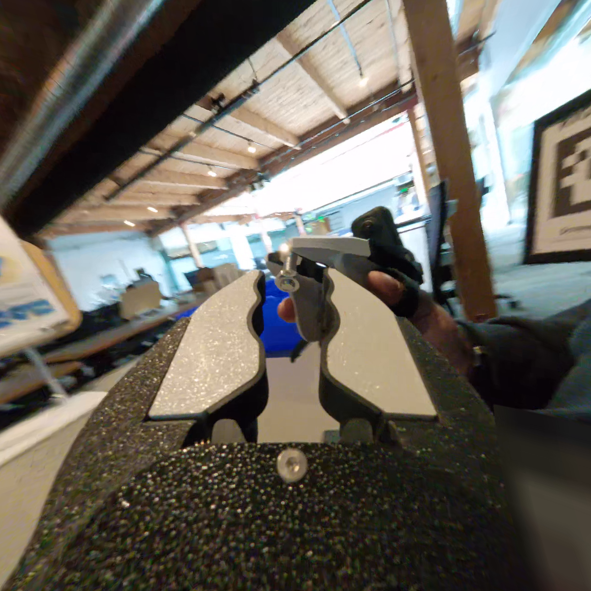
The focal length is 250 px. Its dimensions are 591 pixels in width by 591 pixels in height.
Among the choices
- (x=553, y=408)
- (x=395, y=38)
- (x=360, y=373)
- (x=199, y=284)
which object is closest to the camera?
(x=360, y=373)

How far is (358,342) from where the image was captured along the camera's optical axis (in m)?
0.08

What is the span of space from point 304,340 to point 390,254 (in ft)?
0.33

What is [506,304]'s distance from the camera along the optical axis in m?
2.04

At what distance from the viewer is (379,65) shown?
4.35 metres

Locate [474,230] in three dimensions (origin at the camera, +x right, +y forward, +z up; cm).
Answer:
(101.1, 142.0, 36.2)

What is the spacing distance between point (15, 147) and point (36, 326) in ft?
10.98

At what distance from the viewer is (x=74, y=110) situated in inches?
85.43

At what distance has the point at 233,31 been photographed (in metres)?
1.83

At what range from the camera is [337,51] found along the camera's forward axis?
12.074 feet

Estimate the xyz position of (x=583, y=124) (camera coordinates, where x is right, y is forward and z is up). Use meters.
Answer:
(0.532, 0.467, 0.314)

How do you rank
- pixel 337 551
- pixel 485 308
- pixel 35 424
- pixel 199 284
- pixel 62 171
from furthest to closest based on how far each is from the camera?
1. pixel 62 171
2. pixel 199 284
3. pixel 485 308
4. pixel 35 424
5. pixel 337 551

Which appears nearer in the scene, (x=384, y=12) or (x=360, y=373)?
(x=360, y=373)

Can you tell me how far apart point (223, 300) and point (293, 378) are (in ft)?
0.86

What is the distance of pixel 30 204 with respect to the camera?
3.68 m

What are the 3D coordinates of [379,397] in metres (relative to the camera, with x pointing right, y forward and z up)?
(0.023, 0.067, -0.028)

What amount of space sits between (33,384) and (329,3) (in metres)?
4.45

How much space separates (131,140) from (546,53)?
5.01 m

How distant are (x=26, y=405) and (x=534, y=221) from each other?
83.76 inches

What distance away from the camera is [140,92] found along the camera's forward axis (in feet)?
7.63

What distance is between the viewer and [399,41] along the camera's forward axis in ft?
11.57

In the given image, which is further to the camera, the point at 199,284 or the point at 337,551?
the point at 199,284

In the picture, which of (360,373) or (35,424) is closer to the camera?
(360,373)
